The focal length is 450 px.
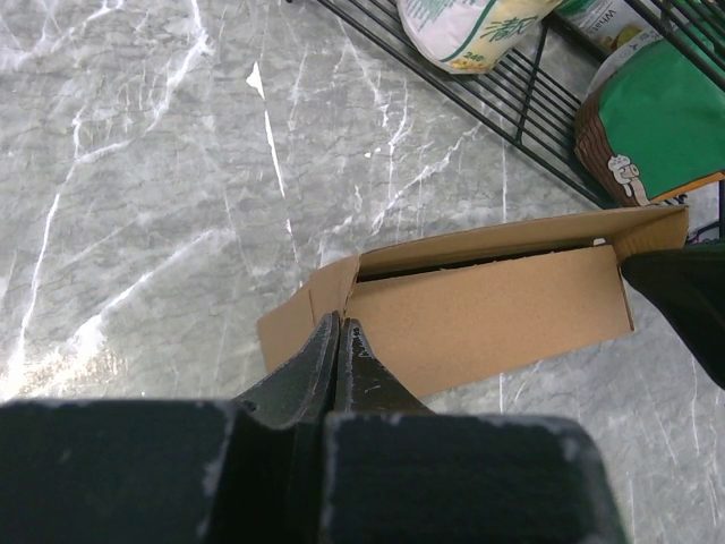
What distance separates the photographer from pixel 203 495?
0.103 ft

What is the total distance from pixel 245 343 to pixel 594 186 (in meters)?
0.352

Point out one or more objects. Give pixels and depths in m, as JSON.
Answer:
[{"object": "paper box", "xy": [487, 317], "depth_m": 0.203}]

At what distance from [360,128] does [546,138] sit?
192mm

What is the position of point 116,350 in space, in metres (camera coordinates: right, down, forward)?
(-0.122, 0.038, 0.219)

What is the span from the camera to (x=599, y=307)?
0.230 metres

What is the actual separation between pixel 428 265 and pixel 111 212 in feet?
0.559

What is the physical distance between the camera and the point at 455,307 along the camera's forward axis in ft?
0.647

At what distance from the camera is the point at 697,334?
0.674 ft

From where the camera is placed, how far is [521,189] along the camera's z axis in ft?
1.234

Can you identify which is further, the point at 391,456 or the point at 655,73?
the point at 655,73

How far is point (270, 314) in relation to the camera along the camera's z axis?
0.770 feet

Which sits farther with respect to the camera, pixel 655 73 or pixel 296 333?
pixel 655 73

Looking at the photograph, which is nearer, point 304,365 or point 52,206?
point 304,365

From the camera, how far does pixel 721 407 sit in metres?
0.410

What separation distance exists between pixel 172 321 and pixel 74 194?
8.4 centimetres

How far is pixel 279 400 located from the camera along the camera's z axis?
8.1cm

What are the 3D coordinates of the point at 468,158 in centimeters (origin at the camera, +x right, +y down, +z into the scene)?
(8.7, -9.5, 36.0)
